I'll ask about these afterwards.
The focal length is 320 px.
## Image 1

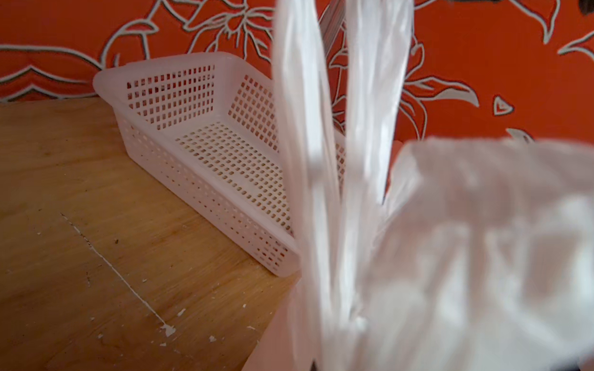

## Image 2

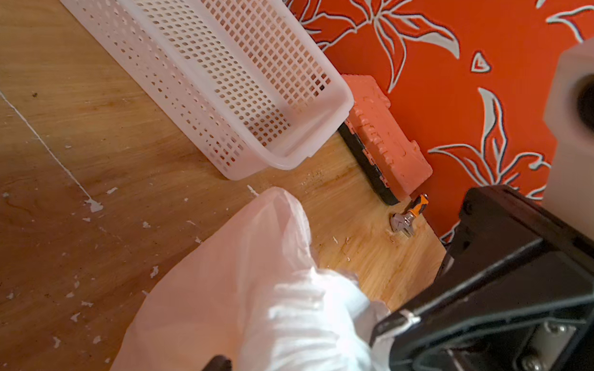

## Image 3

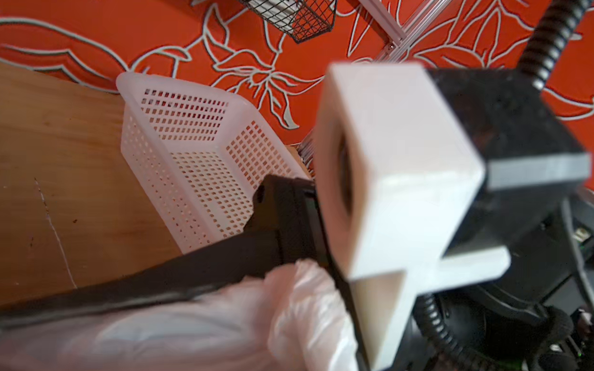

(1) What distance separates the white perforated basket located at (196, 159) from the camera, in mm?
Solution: approx. 597 millimeters
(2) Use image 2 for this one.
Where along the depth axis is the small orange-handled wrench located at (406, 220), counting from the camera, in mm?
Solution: approx. 609 millimeters
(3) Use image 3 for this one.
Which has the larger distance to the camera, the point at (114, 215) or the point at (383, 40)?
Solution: the point at (383, 40)
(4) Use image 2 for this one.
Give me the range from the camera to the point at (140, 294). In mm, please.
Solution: approx. 301 millimeters
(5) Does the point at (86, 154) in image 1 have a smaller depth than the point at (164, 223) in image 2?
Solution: no
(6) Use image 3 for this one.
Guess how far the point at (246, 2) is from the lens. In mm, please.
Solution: approx. 420 millimeters
